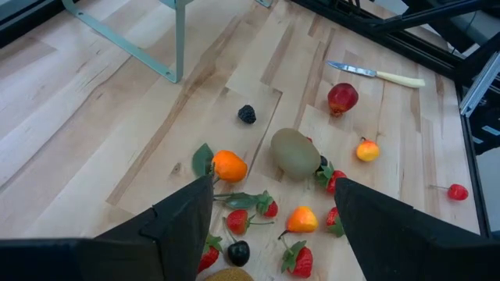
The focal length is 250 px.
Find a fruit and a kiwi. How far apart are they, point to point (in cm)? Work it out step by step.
Fruit: pixel (342, 94), depth ≈ 40.3 cm
Kiwi: pixel (295, 154), depth ≈ 31.3 cm
Difference in the image plane ≈ 13.0 cm
Depth difference = 40.3 − 31.3 = 9.0 cm
Distance = √(difference in the image plane² + depth difference²) = √(13.0² + 9.0²) = 15.8 cm
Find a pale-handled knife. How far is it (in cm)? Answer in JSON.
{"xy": [410, 82], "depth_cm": 51.4}
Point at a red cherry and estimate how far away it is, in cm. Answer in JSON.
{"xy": [457, 191], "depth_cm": 39.1}
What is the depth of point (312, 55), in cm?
48.7
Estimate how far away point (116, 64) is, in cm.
35.8
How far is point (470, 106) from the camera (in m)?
0.523
